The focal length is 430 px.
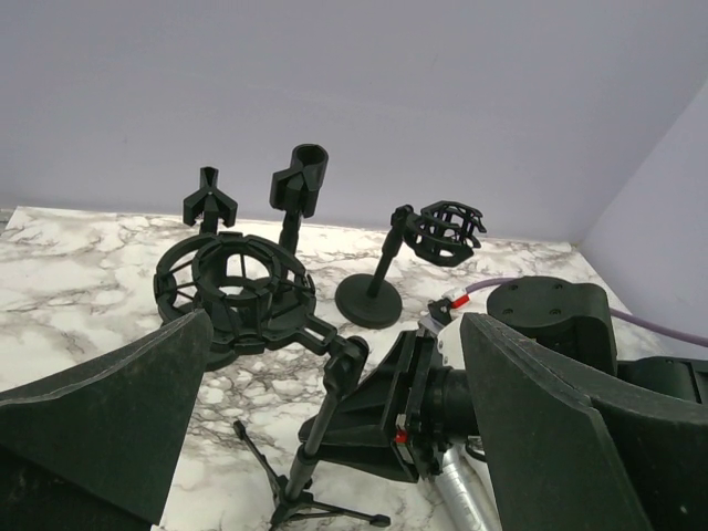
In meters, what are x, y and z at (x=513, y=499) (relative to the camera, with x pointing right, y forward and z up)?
(0.038, 0.103, -0.055)

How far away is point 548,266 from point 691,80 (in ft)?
1.381

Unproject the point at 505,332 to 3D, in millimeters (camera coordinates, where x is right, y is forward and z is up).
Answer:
(41, 121, -17)

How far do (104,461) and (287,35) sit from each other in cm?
62.4

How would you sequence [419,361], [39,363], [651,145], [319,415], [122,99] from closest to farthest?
[319,415] < [419,361] < [39,363] < [122,99] < [651,145]

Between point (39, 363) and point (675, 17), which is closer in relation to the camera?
point (39, 363)

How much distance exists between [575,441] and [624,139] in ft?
3.171

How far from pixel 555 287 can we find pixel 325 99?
51.1 cm

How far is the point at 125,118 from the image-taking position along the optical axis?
619mm

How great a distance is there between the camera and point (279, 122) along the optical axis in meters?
0.675

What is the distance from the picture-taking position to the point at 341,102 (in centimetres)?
67.4

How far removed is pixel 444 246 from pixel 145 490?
464mm

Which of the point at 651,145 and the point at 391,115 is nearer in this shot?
the point at 391,115

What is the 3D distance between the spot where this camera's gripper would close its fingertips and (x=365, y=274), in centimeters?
57.7

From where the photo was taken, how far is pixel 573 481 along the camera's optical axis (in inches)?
2.98

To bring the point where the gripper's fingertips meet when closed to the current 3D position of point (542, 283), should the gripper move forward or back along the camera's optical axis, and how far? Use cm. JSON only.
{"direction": "forward", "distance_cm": 12.7}

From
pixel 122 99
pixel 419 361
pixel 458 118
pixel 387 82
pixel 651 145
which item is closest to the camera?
pixel 419 361

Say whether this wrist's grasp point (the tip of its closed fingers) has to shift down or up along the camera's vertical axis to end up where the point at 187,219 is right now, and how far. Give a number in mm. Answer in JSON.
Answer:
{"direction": "up", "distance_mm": 69}

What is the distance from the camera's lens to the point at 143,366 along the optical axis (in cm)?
10.1

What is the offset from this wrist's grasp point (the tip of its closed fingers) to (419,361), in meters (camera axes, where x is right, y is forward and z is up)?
(0.056, 0.192, -0.052)

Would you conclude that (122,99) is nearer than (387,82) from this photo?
Yes

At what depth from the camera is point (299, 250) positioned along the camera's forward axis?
2.472ft

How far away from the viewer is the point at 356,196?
0.806m

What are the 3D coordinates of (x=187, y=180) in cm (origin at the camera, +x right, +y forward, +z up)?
(-27.8, 70.8, 14.8)

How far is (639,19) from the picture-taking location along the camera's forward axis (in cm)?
68.6

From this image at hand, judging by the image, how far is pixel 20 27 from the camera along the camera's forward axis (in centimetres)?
52.0

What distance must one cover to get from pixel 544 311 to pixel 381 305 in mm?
435
